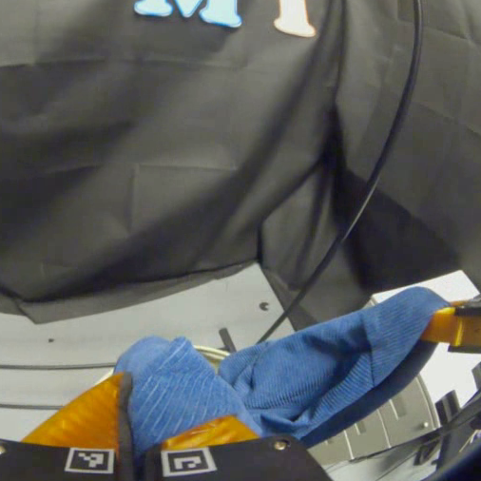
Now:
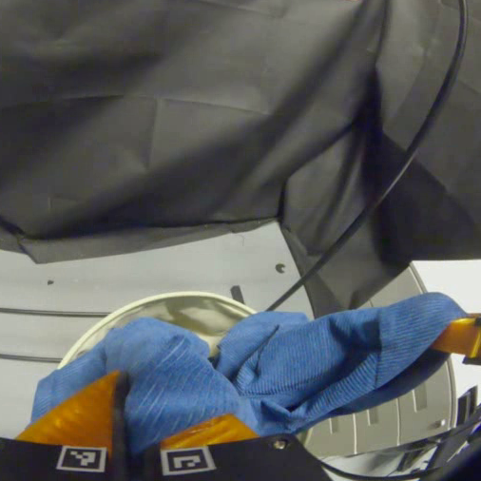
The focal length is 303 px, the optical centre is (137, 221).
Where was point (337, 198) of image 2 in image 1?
[311, 234]
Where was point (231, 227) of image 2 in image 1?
[214, 274]
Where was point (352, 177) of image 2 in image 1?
[323, 212]
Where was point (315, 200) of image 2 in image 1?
[290, 238]
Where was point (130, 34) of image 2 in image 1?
[103, 107]
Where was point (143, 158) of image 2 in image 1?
[125, 222]
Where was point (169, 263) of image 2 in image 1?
[159, 314]
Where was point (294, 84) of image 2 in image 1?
[258, 135]
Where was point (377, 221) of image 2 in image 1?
[350, 249]
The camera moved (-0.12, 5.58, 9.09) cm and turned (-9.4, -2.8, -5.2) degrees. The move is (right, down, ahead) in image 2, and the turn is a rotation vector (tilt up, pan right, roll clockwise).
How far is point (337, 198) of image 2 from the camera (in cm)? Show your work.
In image 1: (311, 234)
Lens distortion: too large to triangulate
Depth by eye ≈ 119.0 cm
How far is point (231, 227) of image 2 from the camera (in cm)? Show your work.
In image 1: (214, 274)
Lens distortion: too large to triangulate
Depth by eye ≈ 127.6 cm
